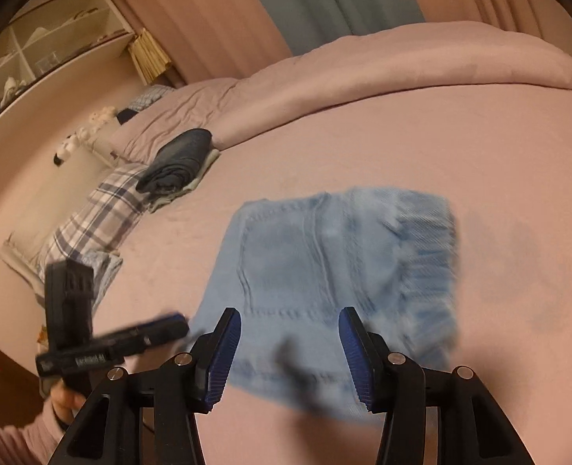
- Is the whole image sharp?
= No, the blue fabric looks blurred near the gripper, especially along its right side.
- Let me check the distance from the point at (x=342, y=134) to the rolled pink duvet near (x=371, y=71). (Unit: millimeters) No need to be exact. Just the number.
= 206
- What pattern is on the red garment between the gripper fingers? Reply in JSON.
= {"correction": "the garment is blue, not red", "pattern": "none obvious, it looks plain"}
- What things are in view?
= A blue garment, a dark folded cloth, a plaid cloth, pink bedding, shelves and a black gripper are in view.
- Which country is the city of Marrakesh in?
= Morocco
